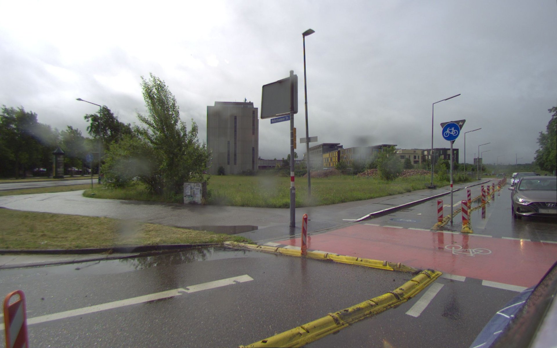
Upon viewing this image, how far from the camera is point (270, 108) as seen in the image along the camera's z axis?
369 inches

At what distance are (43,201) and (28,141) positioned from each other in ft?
173

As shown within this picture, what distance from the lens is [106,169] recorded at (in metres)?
16.9

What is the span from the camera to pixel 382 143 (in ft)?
136

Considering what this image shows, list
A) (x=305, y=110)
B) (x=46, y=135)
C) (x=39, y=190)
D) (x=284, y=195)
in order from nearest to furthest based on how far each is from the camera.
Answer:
(x=305, y=110) < (x=284, y=195) < (x=39, y=190) < (x=46, y=135)

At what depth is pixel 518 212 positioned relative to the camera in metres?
9.72

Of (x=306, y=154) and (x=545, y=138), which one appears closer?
(x=306, y=154)

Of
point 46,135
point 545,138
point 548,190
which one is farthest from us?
point 545,138

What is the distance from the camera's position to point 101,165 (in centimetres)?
1705

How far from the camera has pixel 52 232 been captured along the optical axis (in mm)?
7200

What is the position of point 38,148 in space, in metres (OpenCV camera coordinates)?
(-44.72, -4.05, 54.42)

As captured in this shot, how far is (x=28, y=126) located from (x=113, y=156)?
5569cm

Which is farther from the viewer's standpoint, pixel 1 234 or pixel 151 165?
pixel 151 165

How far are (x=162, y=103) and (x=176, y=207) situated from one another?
5.41 m

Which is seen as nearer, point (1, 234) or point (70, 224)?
point (1, 234)

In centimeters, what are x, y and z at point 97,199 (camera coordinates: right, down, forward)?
(-991, 152, 1608)

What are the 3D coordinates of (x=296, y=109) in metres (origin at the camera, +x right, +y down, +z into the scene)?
(0.64, -1.76, 8.64)

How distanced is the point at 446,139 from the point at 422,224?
2.95 m

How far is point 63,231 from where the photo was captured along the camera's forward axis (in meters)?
7.41

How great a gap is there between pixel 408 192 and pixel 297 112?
15583mm

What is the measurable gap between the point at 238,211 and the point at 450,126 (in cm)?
801

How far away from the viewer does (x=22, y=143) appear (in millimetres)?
58540

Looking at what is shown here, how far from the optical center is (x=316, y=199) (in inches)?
555
